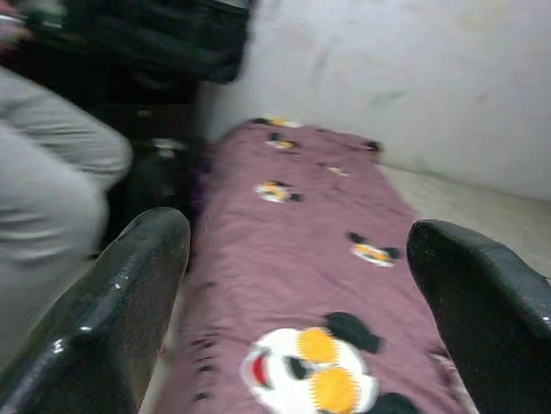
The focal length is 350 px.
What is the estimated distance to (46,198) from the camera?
536mm

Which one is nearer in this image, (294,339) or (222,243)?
(294,339)

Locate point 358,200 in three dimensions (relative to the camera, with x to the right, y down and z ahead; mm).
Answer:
(246, -21, 1067)

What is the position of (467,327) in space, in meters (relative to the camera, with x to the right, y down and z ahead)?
(0.041, 0.026, 0.075)

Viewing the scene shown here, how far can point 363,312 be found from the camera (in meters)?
0.627

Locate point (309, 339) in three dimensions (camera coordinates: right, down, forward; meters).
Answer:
(0.049, 0.200, 0.534)

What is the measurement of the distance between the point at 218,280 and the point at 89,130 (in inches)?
19.30

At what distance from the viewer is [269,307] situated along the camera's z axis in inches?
22.82

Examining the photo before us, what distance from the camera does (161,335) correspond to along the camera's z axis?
0.274ft

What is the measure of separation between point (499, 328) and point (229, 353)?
471 mm

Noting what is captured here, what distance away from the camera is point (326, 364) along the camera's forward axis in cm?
49.9

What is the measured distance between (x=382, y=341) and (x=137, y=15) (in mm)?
968

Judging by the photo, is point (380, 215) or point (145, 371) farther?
point (380, 215)

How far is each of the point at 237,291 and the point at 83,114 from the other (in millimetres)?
575

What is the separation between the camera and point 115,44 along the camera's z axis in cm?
94.4

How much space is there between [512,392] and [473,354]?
11 mm

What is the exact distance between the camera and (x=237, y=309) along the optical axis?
22.04 inches

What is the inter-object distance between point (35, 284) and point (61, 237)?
92 millimetres

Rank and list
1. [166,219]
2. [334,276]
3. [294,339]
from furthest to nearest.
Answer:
[334,276], [294,339], [166,219]

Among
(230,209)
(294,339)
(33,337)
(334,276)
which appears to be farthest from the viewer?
(230,209)

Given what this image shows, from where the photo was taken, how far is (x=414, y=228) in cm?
10.1

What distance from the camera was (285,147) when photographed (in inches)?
50.19

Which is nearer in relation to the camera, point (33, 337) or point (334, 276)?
point (33, 337)
